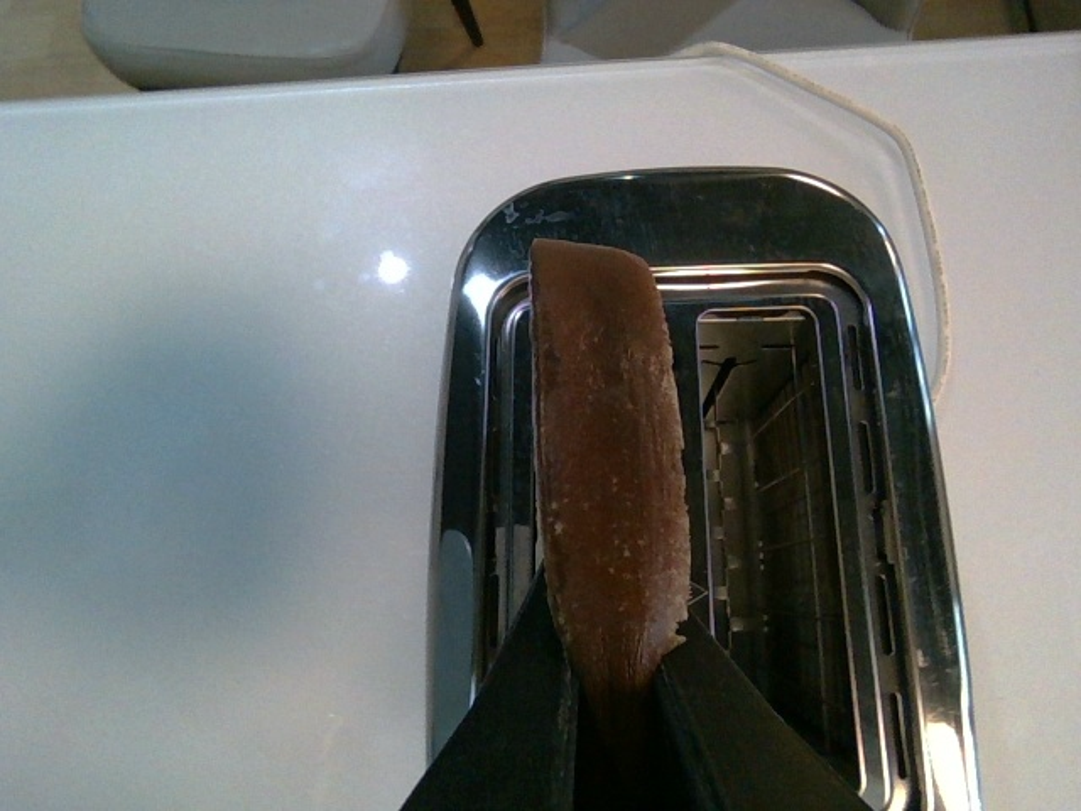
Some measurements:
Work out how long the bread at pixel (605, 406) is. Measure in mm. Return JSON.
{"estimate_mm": 67}

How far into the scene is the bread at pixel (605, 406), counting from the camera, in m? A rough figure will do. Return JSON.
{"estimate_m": 0.08}

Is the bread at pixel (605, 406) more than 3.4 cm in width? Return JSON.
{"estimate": false}

